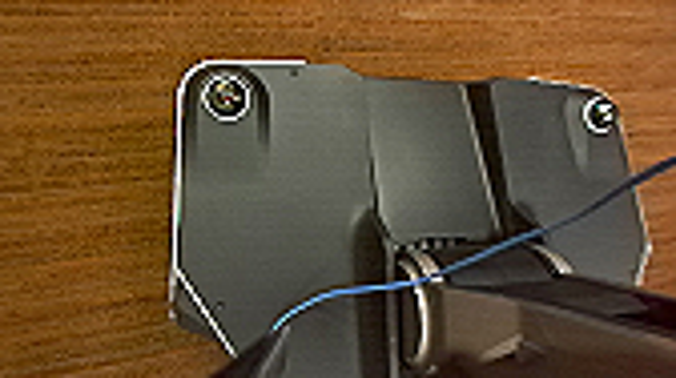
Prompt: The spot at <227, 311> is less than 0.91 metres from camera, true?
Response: yes

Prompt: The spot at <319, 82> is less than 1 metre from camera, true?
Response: yes

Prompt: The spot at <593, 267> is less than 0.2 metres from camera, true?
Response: no

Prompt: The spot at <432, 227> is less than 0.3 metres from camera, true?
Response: no

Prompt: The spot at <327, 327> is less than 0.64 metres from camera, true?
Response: yes

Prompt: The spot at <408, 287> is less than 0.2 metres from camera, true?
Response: no

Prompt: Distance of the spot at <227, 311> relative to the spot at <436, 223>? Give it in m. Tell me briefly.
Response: Straight-line distance, the spot at <436, 223> to the spot at <227, 311>: 0.28 metres.

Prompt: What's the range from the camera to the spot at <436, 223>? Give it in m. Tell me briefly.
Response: The depth of the spot at <436, 223> is 0.49 metres.

